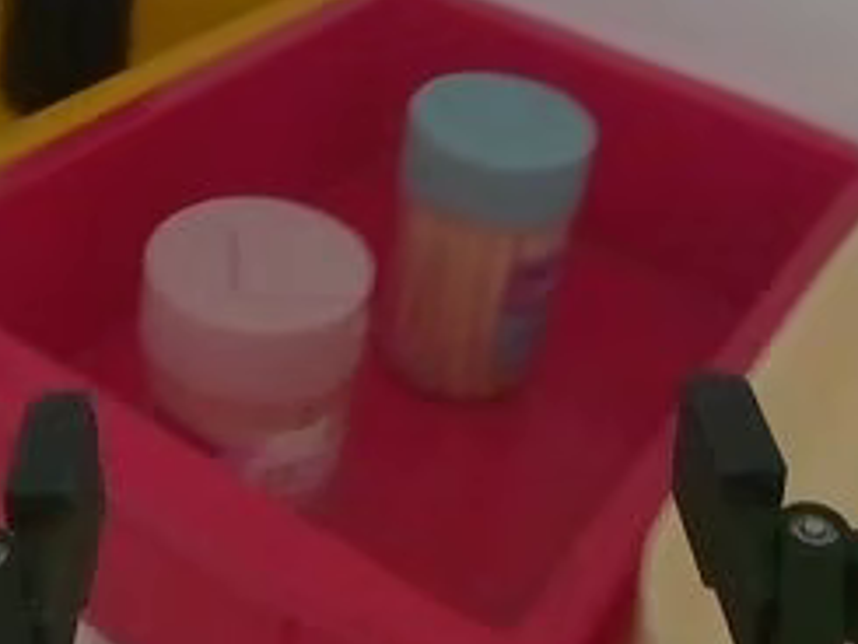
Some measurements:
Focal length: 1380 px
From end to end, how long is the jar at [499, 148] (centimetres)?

8.9 centimetres

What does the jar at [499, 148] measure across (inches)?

1.7 inches

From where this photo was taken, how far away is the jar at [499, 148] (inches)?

14.0 inches

